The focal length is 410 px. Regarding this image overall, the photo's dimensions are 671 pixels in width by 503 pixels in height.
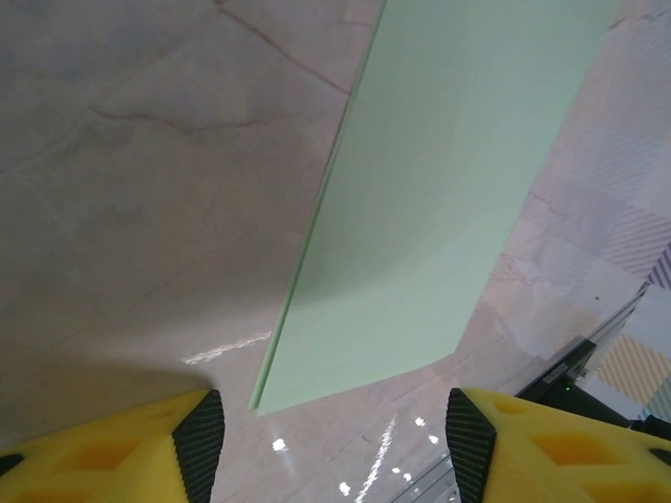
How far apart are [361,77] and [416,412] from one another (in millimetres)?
158

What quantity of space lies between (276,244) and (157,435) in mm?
40

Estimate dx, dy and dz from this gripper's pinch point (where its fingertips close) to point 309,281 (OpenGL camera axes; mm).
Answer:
(-5, 29, -2)

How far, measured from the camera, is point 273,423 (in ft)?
0.374

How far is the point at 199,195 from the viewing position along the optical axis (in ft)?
0.219

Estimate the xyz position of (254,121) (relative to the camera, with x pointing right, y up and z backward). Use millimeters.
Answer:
(-12, 21, -66)

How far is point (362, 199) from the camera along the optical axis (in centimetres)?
9.2

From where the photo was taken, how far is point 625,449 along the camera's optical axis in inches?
2.47

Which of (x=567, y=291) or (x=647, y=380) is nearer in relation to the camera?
(x=567, y=291)

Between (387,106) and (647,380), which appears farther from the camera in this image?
(647,380)

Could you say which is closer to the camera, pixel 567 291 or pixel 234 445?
pixel 234 445

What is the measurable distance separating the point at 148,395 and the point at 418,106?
8.2 cm

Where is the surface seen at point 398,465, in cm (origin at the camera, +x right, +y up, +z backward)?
(3.6, -11.0, -21.0)

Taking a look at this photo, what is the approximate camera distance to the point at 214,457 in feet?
0.292

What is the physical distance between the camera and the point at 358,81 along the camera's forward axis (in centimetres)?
7.6

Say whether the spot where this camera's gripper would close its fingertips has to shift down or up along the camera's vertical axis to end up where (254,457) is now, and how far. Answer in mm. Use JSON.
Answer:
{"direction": "down", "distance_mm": 23}

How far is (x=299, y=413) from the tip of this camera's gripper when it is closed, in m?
0.031

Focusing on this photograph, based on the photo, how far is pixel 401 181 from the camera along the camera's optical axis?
98 millimetres

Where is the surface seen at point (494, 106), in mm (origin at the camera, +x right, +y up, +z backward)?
(44, 39, -109)

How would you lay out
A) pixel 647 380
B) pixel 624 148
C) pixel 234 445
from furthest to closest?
1. pixel 647 380
2. pixel 624 148
3. pixel 234 445

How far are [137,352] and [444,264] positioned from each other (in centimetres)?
9.5

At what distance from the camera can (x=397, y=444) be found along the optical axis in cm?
19.2

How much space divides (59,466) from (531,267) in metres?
0.192

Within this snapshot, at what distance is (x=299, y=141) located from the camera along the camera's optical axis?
7.4 centimetres

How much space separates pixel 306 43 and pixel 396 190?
0.043 m

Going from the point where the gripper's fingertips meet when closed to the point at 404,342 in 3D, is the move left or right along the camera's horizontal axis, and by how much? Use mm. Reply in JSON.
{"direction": "right", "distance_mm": 25}

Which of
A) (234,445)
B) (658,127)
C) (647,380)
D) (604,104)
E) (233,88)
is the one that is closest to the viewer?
(233,88)
